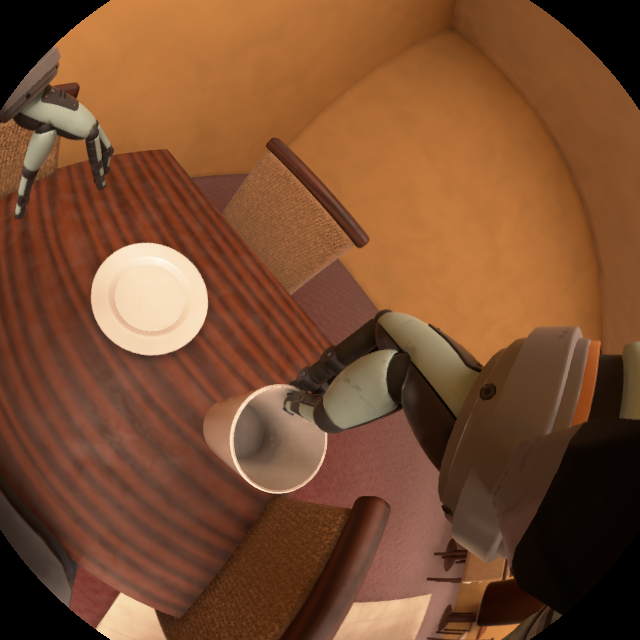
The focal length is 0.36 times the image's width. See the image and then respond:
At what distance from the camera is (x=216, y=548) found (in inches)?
9.29

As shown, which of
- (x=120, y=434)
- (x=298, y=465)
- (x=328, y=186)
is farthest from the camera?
(x=328, y=186)

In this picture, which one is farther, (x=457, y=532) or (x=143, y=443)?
(x=143, y=443)

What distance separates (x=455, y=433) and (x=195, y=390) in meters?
0.443

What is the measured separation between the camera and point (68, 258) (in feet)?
0.820

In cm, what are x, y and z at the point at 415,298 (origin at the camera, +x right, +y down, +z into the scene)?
(121.9, -27.4, 276.3)

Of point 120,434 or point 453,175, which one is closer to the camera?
point 120,434

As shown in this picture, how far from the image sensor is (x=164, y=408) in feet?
1.049

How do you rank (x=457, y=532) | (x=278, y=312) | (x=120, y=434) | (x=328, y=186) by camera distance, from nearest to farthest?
1. (x=457, y=532)
2. (x=120, y=434)
3. (x=278, y=312)
4. (x=328, y=186)

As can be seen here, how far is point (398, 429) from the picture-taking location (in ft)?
7.072

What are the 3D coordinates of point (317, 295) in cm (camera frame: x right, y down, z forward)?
(-2.4, -23.1, 216.6)

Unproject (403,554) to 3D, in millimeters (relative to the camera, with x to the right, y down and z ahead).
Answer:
(822, 2309, 1311)

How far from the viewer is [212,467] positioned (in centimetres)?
32.8

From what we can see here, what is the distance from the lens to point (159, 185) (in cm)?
48.4

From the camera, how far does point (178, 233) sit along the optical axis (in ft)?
1.598

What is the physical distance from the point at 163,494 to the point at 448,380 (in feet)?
1.445

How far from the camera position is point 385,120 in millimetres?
1760

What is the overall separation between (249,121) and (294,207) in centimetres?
161.9

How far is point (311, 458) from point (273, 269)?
31.82 inches

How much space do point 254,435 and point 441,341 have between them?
17.3 centimetres

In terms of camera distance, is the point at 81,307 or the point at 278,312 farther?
the point at 278,312

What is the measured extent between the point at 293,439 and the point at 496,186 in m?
2.904

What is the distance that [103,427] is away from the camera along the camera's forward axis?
0.729 feet
